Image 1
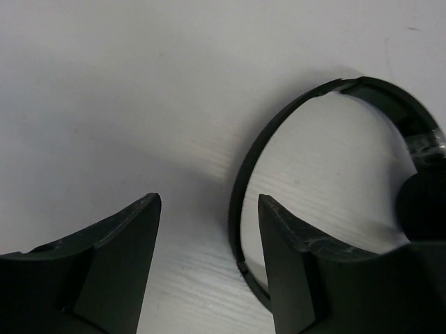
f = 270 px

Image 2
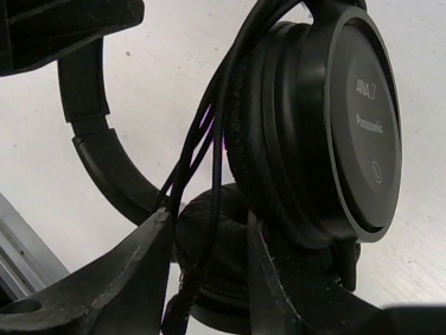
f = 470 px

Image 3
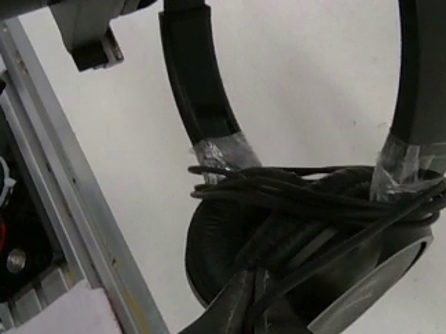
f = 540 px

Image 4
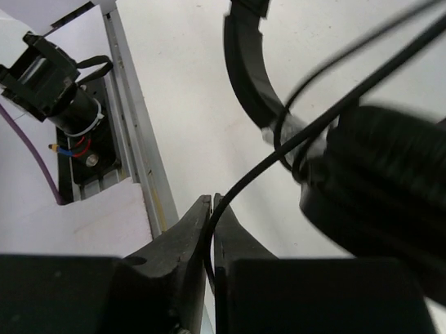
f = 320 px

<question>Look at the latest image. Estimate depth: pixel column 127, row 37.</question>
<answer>The z-distance from the camera to pixel column 127, row 37 is 55.1 cm.</answer>
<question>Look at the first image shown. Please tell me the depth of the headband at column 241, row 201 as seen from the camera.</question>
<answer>The estimated depth of the headband at column 241, row 201 from the camera is 17.8 cm.</answer>
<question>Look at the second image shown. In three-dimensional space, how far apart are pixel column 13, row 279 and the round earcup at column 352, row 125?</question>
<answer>The Euclidean distance from pixel column 13, row 279 to the round earcup at column 352, row 125 measures 43.3 cm.</answer>
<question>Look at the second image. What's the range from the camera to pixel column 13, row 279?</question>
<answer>The z-distance from the camera to pixel column 13, row 279 is 46.6 cm.</answer>
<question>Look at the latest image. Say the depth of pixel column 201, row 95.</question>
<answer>Judging by eye, pixel column 201, row 95 is 42.8 cm from the camera.</answer>
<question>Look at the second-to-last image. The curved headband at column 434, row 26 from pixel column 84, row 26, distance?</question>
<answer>The real-world distance between the curved headband at column 434, row 26 and pixel column 84, row 26 is approximately 9.4 cm.</answer>
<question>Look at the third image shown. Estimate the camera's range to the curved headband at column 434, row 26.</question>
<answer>The estimated depth of the curved headband at column 434, row 26 from the camera is 13.2 cm.</answer>
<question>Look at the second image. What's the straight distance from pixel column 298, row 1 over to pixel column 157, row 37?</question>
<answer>Measured point to point, pixel column 298, row 1 and pixel column 157, row 37 are 41.6 cm apart.</answer>
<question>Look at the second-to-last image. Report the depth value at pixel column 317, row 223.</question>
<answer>The estimated depth of pixel column 317, row 223 from the camera is 16.3 cm.</answer>
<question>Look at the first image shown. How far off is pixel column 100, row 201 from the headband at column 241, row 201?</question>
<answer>The direct distance between the headband at column 241, row 201 and pixel column 100, row 201 works out to 8.8 cm.</answer>
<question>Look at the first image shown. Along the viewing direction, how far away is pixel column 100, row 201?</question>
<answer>The z-distance from the camera to pixel column 100, row 201 is 16.6 cm.</answer>
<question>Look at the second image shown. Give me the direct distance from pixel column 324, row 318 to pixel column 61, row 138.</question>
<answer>Pixel column 324, row 318 and pixel column 61, row 138 sit about 48.5 cm from each other.</answer>
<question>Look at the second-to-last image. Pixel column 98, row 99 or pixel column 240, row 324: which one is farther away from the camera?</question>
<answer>Between pixel column 98, row 99 and pixel column 240, row 324, the more distant from the lens is pixel column 98, row 99.</answer>
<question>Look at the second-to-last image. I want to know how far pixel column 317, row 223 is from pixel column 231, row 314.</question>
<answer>Measured point to point, pixel column 317, row 223 and pixel column 231, row 314 are 6.4 cm apart.</answer>
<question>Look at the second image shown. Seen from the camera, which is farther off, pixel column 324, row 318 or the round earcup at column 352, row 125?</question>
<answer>Of pixel column 324, row 318 and the round earcup at column 352, row 125, the one with the larger depth is the round earcup at column 352, row 125.</answer>
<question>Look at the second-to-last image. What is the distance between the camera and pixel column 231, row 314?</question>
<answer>The range from the camera to pixel column 231, row 314 is 10.7 cm.</answer>
